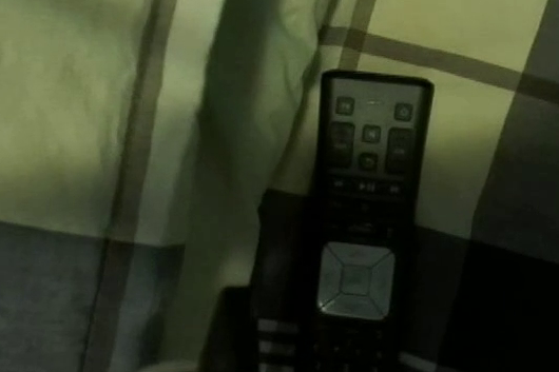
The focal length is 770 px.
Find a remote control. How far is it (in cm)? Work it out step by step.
Position in the image: (362, 249)
Edge pixels: (304, 257), (406, 267)
Apparent size = √((406 − 304)² + (267 − 257)²) = 102 px
True size ≈ 4.7 cm
Distance = focal length × true size / apparent size = 770 × 4.7 / 102 = 35.5 cm
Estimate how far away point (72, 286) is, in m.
0.184
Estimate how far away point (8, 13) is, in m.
0.162
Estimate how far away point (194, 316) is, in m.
0.300
